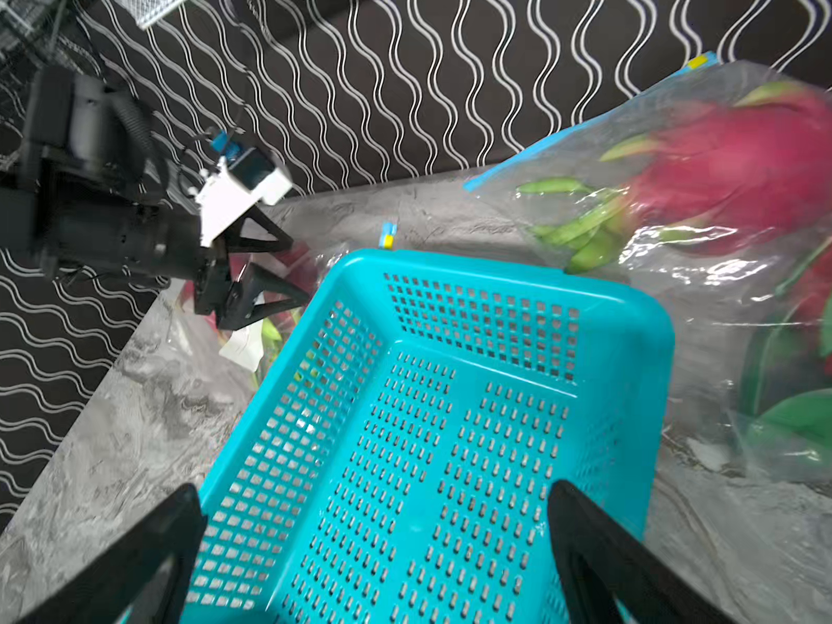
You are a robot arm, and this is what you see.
If one arm comes in from the left edge of the photo and another from the right, which arm is farther from the dragon fruit at (757, 165), right or left? Left
Moving sideways at a steady speed, the dragon fruit at (757, 165) would exit the picture slowest by heading which way, left or right? Left
